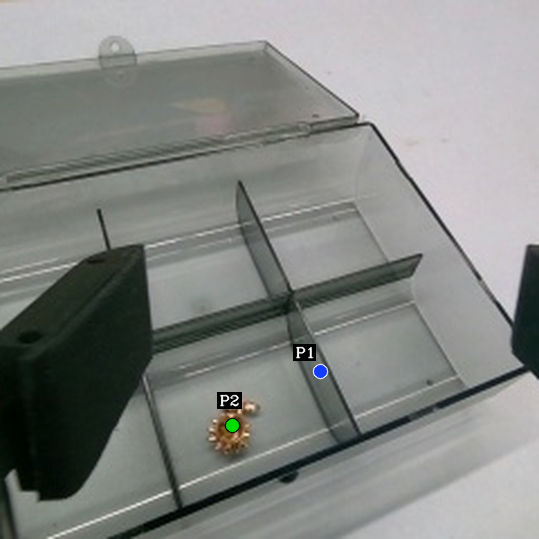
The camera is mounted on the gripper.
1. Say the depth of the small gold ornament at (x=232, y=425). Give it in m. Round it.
0.18 metres.
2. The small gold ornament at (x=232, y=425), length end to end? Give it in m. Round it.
0.02 metres.
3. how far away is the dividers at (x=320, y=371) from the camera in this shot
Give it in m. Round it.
0.18 metres.
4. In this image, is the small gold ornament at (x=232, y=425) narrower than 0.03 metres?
Yes.
